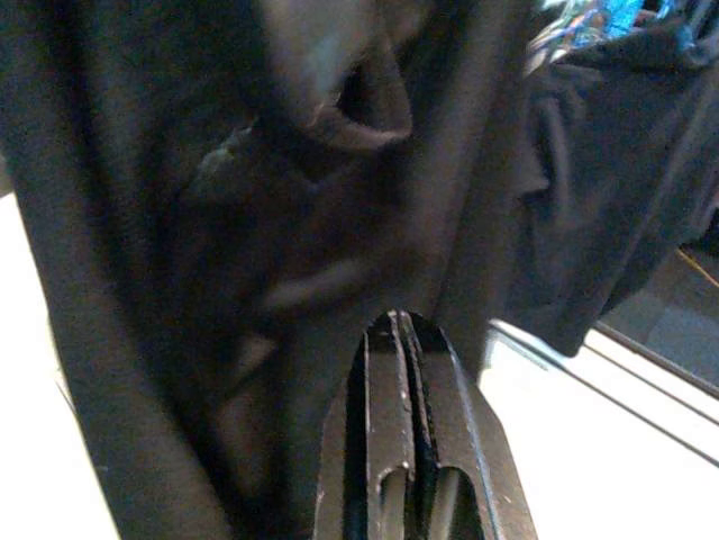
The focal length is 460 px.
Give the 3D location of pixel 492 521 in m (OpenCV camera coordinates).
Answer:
(0.018, 0.034, 0.060)

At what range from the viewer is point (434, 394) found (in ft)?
0.247

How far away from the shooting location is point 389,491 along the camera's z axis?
6.4 centimetres

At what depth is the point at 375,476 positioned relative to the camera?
0.062m

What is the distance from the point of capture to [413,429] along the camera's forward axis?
70 mm

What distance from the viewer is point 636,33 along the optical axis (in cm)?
68.3

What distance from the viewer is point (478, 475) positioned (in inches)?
2.51

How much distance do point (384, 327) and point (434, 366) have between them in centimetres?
1.6

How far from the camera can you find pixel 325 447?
0.230ft

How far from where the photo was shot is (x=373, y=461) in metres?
0.065

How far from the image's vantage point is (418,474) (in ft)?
0.217

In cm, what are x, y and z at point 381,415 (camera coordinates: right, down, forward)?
(0.4, 2.4, 7.1)

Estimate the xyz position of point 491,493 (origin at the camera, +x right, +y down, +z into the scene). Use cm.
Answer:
(1.9, 3.2, 6.3)
